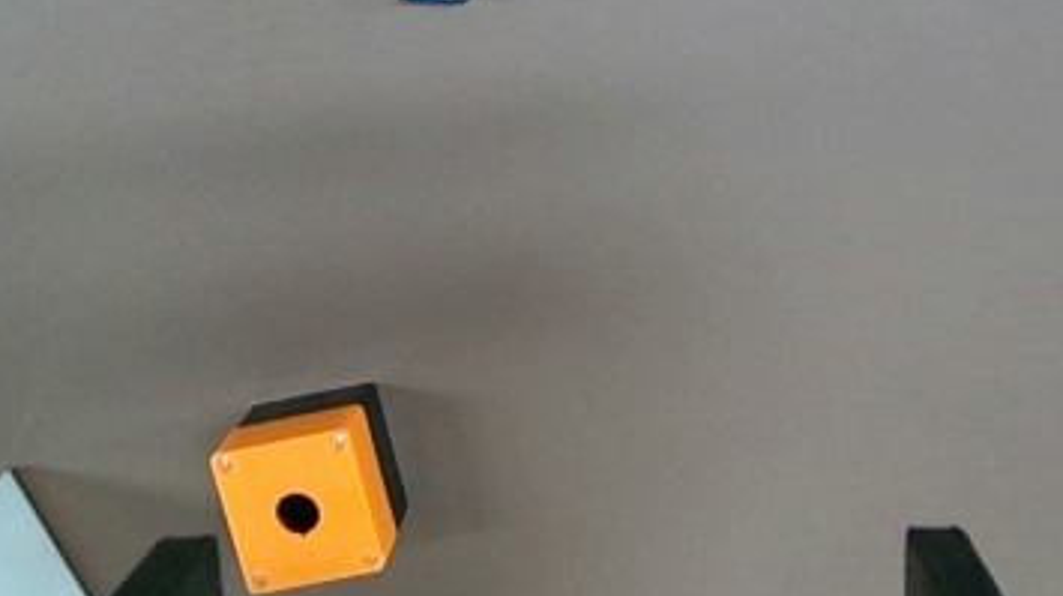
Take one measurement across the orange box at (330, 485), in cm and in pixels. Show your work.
Physical size: about 8.6 cm
Edge pixels: (227, 511), (395, 469)
Apparent size = sqrt((395 - 227)^2 + (511 - 469)^2) = 173 px
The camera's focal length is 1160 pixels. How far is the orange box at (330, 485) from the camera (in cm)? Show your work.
Depth = focal length * physical size / apparent size = 1160 * 8.6 / 173 = 57.7 cm
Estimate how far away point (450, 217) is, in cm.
61.8
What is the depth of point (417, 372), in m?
0.633
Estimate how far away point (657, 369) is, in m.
0.633
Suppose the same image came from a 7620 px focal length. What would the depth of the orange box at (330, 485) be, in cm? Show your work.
Depth = focal length * physical size / apparent size = 7620 * 8.6 / 173 = 378.8 cm
